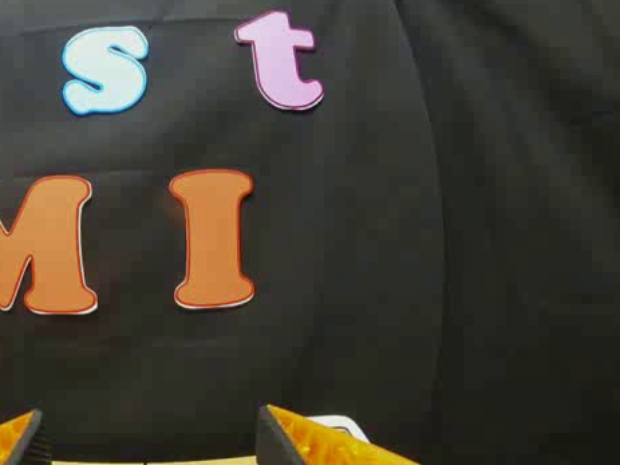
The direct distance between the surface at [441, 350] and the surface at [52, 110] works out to 1.109 m.
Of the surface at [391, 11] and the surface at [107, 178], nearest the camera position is the surface at [107, 178].
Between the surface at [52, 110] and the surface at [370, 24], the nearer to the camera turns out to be the surface at [52, 110].
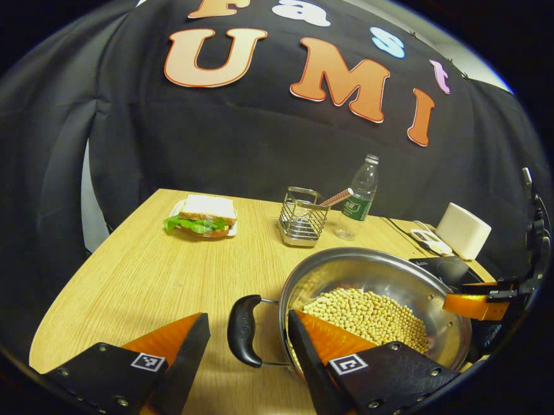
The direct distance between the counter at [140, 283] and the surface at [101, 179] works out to 0.552 m.
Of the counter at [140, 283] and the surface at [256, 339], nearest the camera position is the surface at [256, 339].
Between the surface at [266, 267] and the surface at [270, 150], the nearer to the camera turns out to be the surface at [266, 267].
